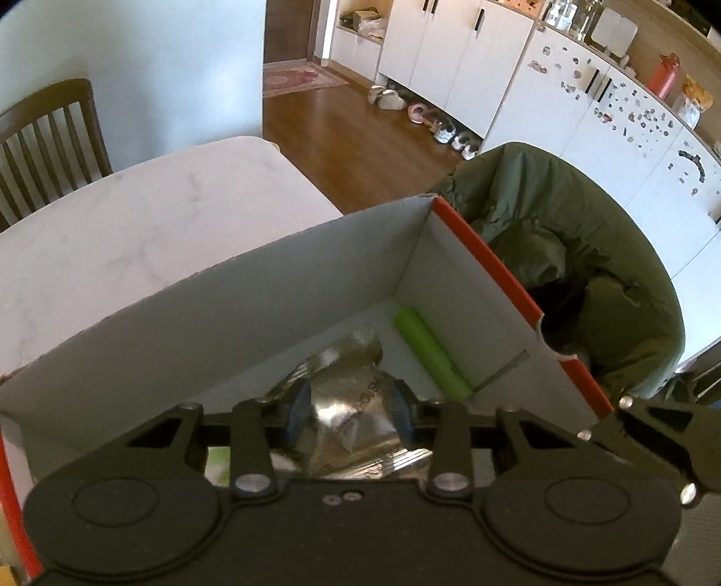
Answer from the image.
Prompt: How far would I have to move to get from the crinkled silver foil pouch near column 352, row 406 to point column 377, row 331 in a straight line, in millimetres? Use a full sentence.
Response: In the real scene, the crinkled silver foil pouch near column 352, row 406 and point column 377, row 331 are separated by 76 mm, point to point.

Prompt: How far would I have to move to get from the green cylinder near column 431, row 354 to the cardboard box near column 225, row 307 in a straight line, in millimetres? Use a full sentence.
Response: In the real scene, the green cylinder near column 431, row 354 and the cardboard box near column 225, row 307 are separated by 147 mm, point to point.

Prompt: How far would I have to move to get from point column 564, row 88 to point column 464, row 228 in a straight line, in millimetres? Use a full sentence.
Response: In the real scene, point column 564, row 88 and point column 464, row 228 are separated by 1585 mm, point to point.

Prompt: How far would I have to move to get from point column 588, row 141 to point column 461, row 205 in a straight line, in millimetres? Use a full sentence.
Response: In the real scene, point column 588, row 141 and point column 461, row 205 are separated by 1194 mm, point to point.

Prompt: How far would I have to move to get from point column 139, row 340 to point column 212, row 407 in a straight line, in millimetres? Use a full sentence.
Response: In the real scene, point column 139, row 340 and point column 212, row 407 are separated by 87 mm, point to point.

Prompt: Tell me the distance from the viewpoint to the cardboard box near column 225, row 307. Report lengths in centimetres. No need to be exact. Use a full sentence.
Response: The distance between the lens and the cardboard box near column 225, row 307 is 16 cm.

